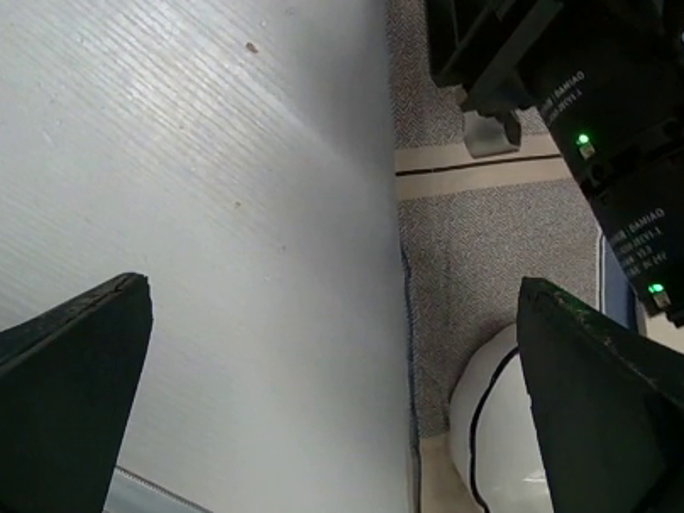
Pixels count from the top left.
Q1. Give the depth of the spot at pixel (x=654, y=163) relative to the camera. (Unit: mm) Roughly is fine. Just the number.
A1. 217

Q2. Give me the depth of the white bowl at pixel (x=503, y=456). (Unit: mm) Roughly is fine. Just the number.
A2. 412

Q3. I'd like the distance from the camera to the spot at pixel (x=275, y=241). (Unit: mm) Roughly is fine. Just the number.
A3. 347

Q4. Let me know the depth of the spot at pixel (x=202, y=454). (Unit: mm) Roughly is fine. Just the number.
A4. 344

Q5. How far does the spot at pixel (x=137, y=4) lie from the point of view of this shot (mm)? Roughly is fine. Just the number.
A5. 307

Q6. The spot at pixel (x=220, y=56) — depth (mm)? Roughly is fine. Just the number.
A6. 325

